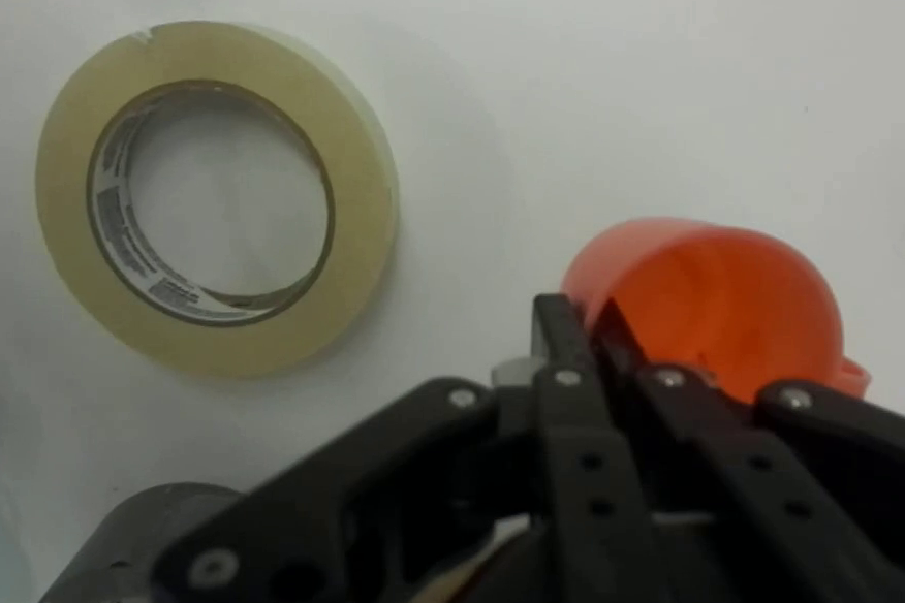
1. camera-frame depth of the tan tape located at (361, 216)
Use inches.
The depth is 9.7 in.
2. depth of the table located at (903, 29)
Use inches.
The depth is 9.4 in.
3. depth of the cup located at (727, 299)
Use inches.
The depth is 7.9 in.
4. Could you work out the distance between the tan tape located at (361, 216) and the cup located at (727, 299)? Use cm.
I'd say 11.3 cm.
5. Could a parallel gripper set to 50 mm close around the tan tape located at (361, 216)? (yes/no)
No
